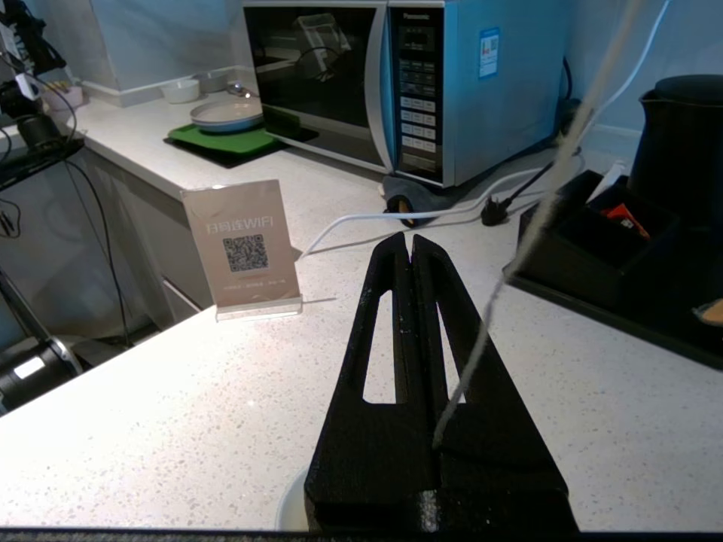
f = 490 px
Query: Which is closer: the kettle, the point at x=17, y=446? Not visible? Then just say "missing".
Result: The point at x=17, y=446.
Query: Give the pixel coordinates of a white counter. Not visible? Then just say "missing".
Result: x=110, y=430
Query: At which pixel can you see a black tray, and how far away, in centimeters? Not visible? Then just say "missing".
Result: x=637, y=317, 49.7 cm
